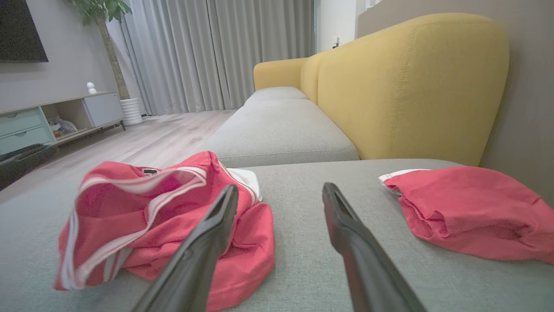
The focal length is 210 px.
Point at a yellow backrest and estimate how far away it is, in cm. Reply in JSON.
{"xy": [412, 80], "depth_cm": 51.5}
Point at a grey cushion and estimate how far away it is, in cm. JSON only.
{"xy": [278, 132], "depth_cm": 76.3}
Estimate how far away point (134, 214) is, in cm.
24.1
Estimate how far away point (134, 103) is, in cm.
295.1
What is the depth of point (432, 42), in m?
0.483
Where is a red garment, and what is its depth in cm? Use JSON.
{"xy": [474, 211], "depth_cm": 21.6}
